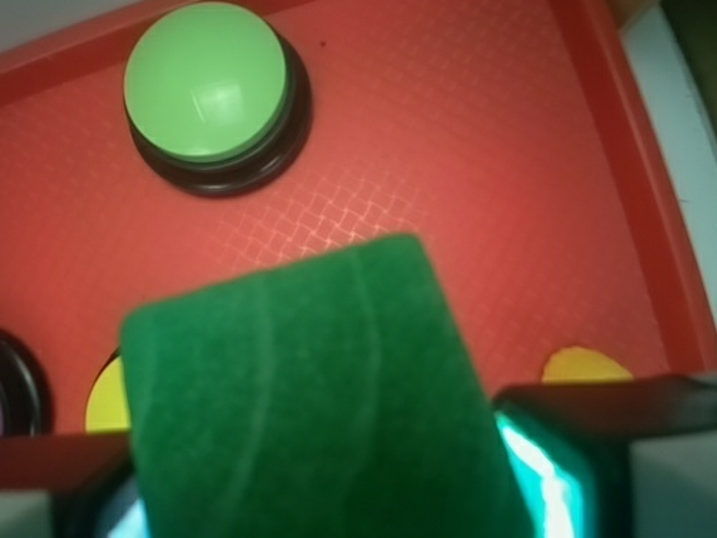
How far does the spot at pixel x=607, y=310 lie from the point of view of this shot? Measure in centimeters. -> 22.4 centimeters
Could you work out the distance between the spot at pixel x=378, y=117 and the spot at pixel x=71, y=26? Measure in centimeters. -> 15.9 centimeters
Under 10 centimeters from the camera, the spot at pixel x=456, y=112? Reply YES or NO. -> NO
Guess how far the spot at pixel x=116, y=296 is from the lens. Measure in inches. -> 8.7 inches
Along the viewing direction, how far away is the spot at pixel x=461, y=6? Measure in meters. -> 0.237 meters
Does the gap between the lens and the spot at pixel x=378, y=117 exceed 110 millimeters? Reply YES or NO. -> YES
